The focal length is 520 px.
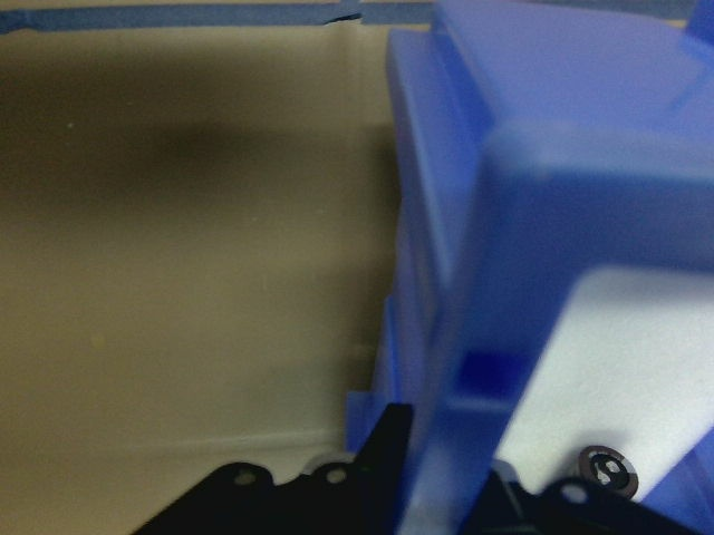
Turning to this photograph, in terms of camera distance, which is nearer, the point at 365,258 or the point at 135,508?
the point at 365,258

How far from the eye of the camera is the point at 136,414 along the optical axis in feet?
0.987

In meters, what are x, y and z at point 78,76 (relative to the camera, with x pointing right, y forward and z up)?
(-0.137, 0.249, 0.093)

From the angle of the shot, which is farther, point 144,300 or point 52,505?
point 52,505

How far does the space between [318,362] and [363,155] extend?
0.401 feet

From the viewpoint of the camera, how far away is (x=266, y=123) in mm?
264

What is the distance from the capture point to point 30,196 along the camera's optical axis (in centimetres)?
26.2

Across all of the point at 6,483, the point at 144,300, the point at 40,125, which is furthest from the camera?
the point at 6,483

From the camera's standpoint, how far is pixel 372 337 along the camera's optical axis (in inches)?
11.91

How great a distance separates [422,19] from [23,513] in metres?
0.365

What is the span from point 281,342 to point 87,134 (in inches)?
5.82

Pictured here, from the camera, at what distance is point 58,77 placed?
0.248 m

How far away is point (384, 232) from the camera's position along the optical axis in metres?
0.286

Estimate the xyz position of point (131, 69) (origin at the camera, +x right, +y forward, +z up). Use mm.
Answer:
(-112, 251, 97)

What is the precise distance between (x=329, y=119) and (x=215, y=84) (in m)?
0.059

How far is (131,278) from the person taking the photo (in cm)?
27.8

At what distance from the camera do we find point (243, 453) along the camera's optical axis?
315 millimetres

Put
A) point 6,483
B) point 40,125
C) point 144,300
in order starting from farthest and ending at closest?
point 6,483, point 144,300, point 40,125

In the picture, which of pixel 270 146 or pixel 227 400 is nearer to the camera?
pixel 270 146

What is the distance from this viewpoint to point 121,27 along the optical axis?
245 mm

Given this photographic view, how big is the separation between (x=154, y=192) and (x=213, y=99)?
5.7 cm

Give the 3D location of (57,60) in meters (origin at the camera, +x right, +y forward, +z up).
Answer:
(-0.146, 0.246, 0.099)
